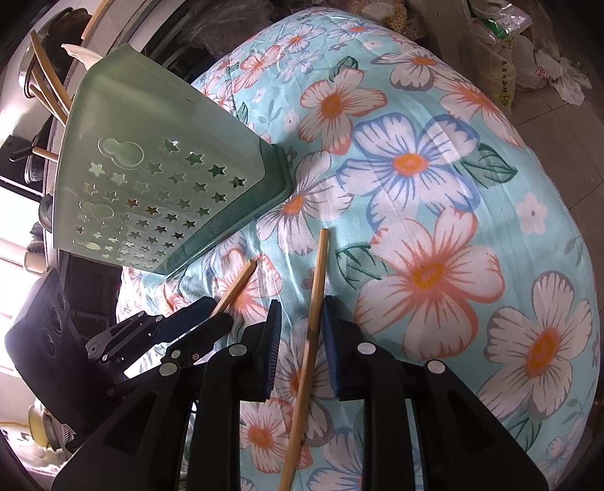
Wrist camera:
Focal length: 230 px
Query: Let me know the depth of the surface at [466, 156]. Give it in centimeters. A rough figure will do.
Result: 8 centimetres
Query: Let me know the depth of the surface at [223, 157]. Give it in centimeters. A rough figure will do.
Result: 12 centimetres
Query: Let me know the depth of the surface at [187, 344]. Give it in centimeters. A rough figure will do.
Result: 13 centimetres
